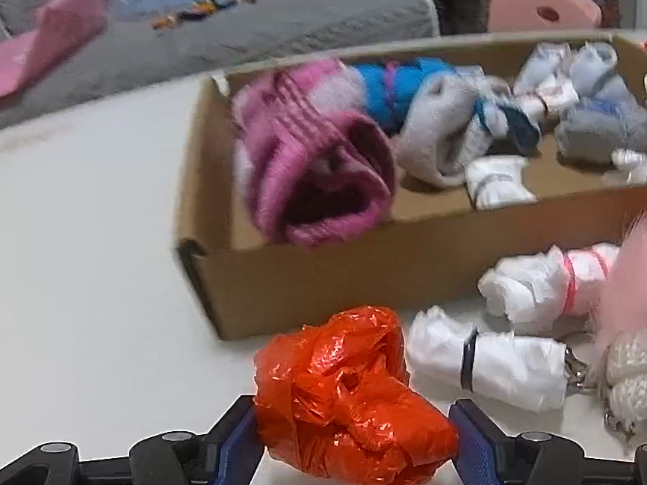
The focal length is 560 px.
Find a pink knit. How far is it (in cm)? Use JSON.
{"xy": [314, 175], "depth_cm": 20.6}
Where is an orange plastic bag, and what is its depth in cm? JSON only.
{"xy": [339, 411], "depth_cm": 13.7}
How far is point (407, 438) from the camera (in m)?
0.13
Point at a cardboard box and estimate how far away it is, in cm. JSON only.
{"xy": [252, 286], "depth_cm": 21.7}
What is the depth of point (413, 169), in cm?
30.1
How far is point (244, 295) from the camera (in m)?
0.22
